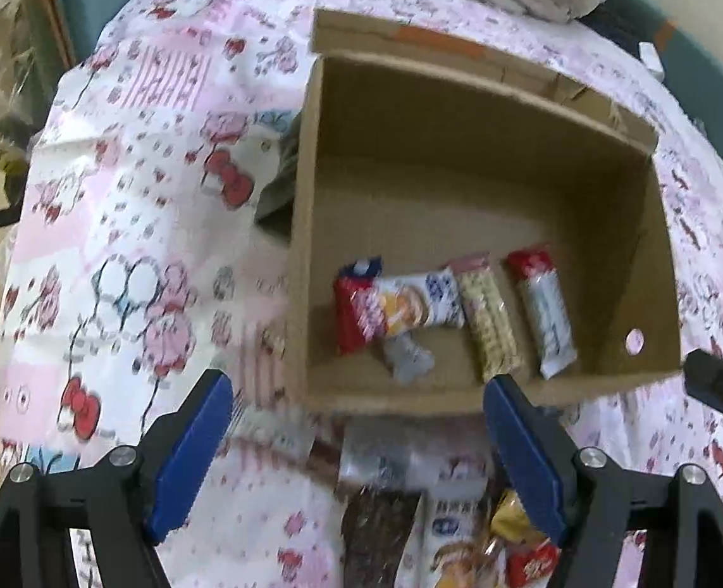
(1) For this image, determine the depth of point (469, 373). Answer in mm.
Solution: 275 mm
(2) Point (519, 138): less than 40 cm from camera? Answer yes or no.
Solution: yes
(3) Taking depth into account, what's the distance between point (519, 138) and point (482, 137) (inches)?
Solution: 1.1 in
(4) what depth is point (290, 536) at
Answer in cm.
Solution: 20.1 cm
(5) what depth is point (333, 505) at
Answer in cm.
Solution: 21.7 cm
